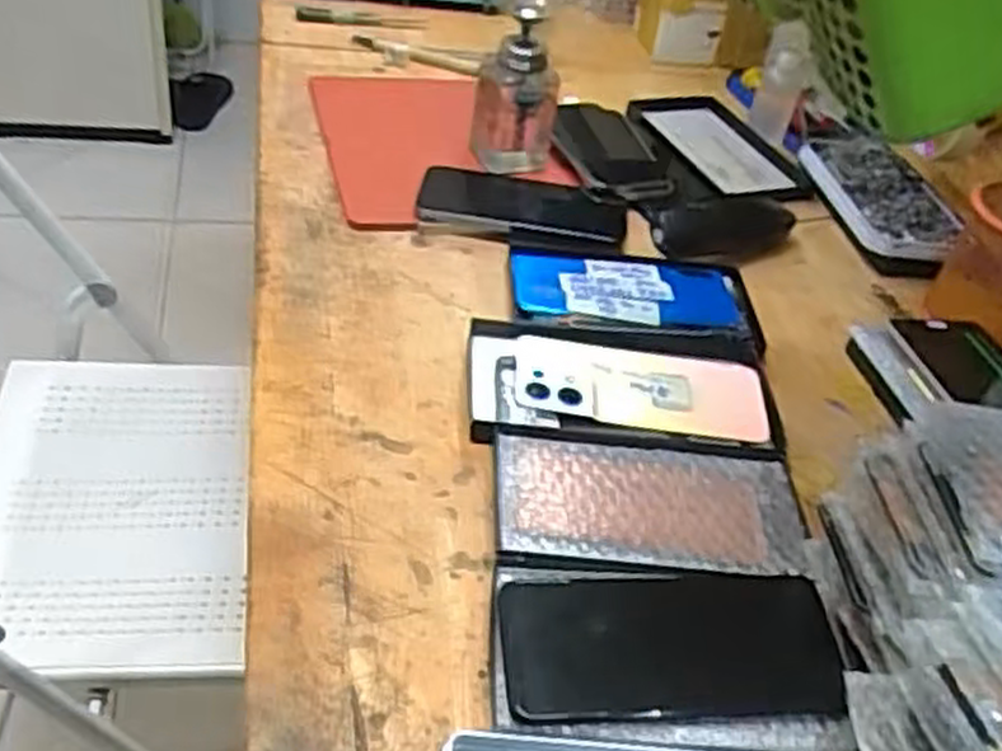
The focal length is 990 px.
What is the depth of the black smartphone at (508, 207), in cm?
76.0
